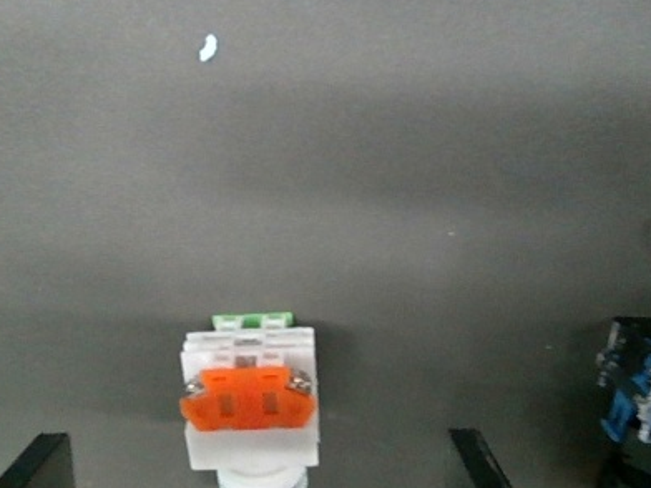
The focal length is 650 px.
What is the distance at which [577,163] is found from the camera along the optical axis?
0.591ft

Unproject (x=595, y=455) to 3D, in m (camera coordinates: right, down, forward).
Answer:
(0.093, 0.073, 0.226)

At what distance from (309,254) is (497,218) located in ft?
0.18

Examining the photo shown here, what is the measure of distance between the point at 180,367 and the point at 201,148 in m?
0.07

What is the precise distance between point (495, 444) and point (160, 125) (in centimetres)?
15.2

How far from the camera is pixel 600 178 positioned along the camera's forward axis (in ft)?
0.60

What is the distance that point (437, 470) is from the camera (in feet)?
0.75

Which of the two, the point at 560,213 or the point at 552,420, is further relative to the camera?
the point at 552,420

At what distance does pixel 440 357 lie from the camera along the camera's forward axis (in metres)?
0.21

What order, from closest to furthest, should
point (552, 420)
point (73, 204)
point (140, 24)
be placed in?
point (140, 24), point (73, 204), point (552, 420)

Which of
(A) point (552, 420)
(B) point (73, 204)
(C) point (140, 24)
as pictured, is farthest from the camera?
(A) point (552, 420)

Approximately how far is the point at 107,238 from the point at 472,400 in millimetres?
128

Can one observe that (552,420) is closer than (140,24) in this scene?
No

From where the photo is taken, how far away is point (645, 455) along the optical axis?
18.5 cm

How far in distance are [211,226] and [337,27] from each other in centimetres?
6.6

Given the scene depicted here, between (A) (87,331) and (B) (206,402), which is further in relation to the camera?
(A) (87,331)

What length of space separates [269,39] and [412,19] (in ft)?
0.12

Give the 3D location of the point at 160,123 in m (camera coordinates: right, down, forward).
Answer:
(-0.045, -0.033, 0.172)

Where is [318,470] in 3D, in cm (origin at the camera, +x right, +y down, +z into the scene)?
(-0.3, 7.9, 22.7)

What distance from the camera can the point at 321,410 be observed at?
8.50 inches

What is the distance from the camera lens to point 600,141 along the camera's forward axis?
17.8 centimetres

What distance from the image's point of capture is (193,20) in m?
0.16

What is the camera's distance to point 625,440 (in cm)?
18.8
